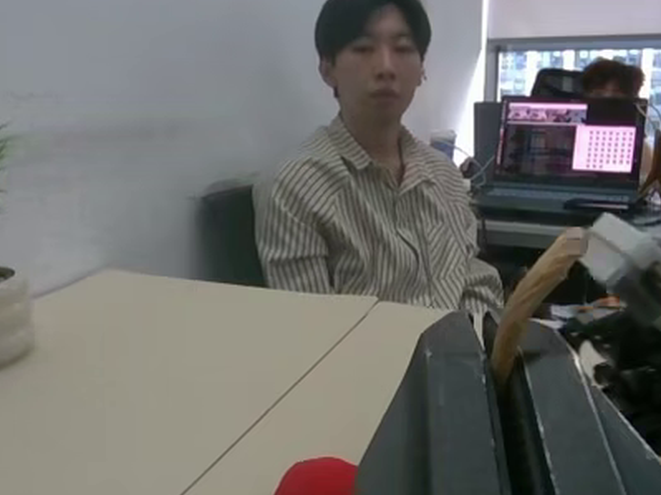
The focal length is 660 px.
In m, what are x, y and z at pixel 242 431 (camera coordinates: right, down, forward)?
(-0.071, 0.150, 0.534)

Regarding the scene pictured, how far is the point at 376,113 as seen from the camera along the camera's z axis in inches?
40.84

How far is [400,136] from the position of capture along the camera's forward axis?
1.102 m

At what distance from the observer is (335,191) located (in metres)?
1.045

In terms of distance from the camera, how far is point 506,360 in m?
0.076

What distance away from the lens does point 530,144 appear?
1.399m

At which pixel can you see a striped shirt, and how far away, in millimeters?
(366, 222), 1056 millimeters

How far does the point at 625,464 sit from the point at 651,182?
1358 millimetres

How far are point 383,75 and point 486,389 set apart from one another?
97.3 centimetres

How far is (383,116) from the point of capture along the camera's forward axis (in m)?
1.043

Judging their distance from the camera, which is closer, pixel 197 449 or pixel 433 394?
pixel 433 394

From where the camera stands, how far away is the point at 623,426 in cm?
6.5

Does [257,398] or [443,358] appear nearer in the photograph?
[443,358]

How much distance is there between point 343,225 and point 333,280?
0.315 ft

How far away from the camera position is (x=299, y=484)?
37.4 cm

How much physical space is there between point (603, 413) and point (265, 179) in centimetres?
101.9

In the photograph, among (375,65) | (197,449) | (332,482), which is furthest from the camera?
(375,65)

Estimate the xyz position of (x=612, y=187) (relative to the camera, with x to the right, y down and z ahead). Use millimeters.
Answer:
(583, -125, 1313)
